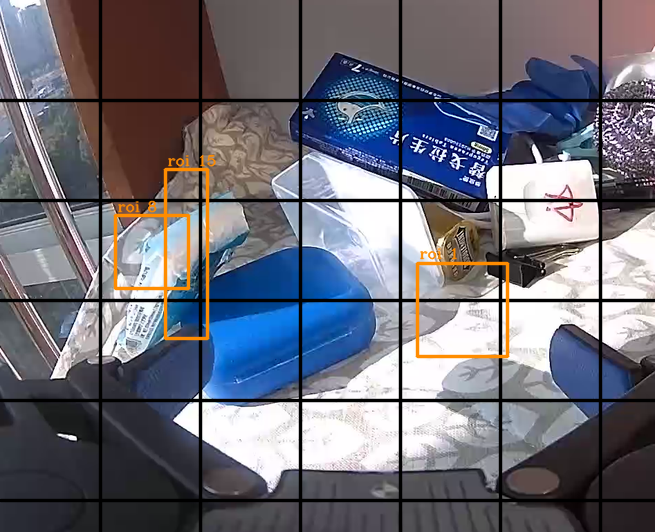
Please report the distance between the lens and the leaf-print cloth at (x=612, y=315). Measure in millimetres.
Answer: 214 millimetres.
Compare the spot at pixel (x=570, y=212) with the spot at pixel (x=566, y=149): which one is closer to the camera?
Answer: The spot at pixel (x=570, y=212).
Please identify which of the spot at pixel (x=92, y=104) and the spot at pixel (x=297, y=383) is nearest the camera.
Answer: The spot at pixel (x=297, y=383).
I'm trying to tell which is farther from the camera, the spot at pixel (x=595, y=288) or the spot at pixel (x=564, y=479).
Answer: The spot at pixel (x=595, y=288).
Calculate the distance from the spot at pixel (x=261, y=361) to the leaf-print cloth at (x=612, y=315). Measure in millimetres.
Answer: 161 millimetres.
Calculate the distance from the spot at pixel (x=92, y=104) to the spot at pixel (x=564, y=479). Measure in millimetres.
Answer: 567 millimetres.
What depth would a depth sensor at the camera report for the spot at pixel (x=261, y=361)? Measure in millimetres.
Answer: 218 millimetres.
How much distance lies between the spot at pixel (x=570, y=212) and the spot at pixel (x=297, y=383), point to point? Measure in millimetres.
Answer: 170 millimetres.
